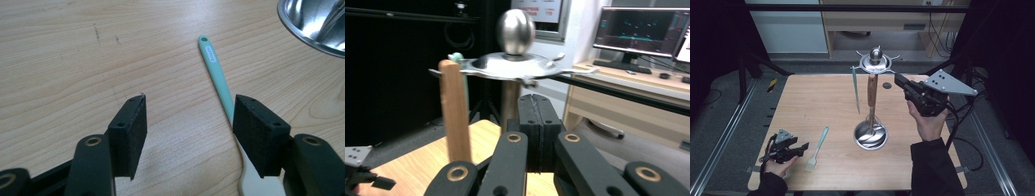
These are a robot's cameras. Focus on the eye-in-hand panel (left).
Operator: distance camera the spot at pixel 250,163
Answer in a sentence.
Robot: The scene depth at the spot at pixel 250,163 is 6 inches.
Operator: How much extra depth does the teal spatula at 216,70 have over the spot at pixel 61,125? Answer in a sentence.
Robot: The additional distance from the camera to the teal spatula at 216,70, beyond the spot at pixel 61,125, is 1 inch.
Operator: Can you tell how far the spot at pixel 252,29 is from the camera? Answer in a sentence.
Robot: Relative to the camera, the spot at pixel 252,29 sits at a depth of 9 inches.
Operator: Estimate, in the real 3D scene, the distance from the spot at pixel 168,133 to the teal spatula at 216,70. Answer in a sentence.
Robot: The distance separating the spot at pixel 168,133 and the teal spatula at 216,70 is roughly 3 inches.
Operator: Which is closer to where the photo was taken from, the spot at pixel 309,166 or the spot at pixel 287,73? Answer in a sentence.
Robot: From the camera's viewpoint, the closer of the spot at pixel 309,166 and the spot at pixel 287,73 is the spot at pixel 309,166.
